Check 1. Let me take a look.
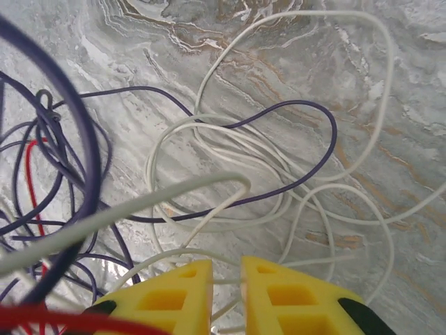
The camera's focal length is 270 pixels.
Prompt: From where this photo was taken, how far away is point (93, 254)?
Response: About 14 centimeters

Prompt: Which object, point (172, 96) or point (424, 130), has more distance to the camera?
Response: Point (172, 96)

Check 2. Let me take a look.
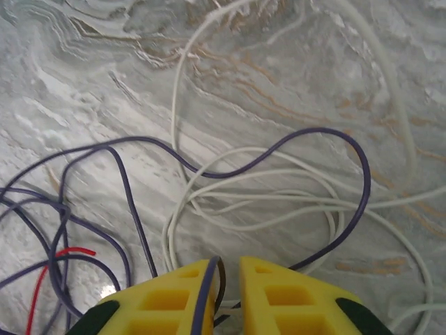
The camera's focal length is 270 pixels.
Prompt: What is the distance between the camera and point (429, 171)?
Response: About 10 centimeters

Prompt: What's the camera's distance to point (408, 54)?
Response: About 10 centimeters

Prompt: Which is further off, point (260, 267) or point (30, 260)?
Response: Point (30, 260)

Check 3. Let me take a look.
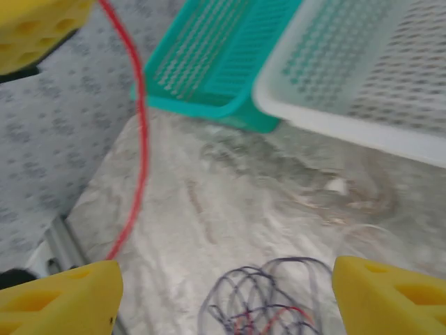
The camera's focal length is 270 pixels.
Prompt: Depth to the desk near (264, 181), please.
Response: About 34 centimeters

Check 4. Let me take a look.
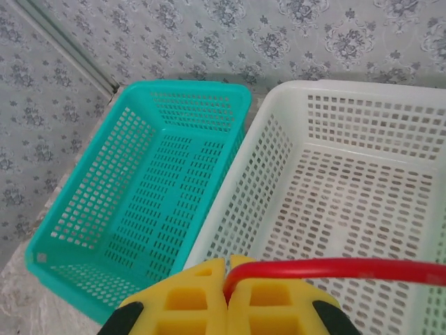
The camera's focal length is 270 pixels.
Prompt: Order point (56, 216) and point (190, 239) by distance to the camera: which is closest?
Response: Point (190, 239)

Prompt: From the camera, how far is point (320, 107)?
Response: About 37 centimeters

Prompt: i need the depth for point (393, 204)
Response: About 35 centimeters

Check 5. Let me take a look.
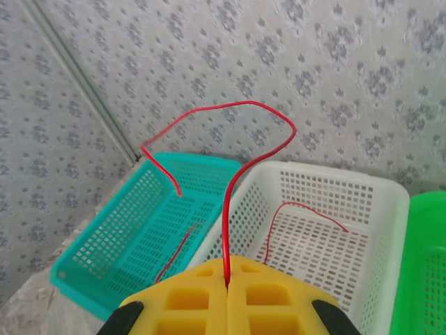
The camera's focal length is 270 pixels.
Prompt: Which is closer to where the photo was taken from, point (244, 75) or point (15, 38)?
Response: Point (244, 75)

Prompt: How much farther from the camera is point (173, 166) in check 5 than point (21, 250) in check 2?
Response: 54 centimeters

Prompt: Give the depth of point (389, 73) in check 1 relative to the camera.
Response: About 12 centimeters

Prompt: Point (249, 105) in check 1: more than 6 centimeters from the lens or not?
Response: Yes

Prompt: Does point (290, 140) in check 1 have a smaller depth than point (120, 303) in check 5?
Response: Yes

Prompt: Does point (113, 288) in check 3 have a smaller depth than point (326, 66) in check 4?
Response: Yes

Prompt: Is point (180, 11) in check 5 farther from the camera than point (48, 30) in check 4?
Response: No

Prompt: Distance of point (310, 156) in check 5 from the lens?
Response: About 58 centimeters

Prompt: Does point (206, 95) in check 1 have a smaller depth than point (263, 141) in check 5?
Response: Yes

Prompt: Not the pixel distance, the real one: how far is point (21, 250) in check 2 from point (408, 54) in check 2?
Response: About 19 centimeters

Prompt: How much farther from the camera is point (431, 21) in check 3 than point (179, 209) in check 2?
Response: 18 centimeters

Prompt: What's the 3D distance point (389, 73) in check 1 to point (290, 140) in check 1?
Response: About 5 centimeters

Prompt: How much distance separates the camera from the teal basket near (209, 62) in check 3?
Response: About 50 centimeters

